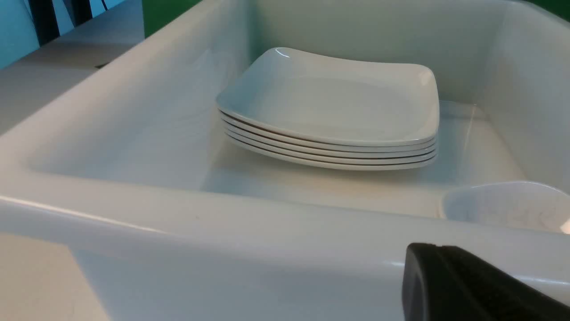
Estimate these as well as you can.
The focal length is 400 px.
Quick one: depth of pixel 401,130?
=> 41.9 cm
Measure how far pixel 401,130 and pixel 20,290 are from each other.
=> 36.0 cm
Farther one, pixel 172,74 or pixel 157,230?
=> pixel 172,74
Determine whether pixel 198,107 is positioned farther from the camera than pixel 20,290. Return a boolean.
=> true
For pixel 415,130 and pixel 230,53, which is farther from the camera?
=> pixel 230,53
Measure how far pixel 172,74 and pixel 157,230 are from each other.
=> 21.1 cm
